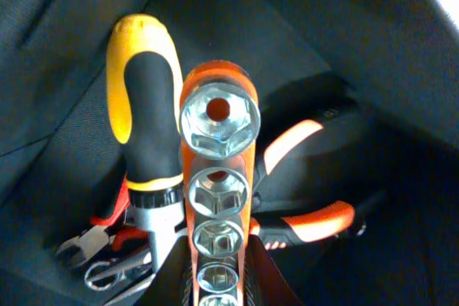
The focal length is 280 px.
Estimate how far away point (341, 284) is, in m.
0.17
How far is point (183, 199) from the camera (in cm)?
12.2
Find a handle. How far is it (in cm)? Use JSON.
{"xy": [143, 70], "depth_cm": 10.3}
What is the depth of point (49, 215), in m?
0.14
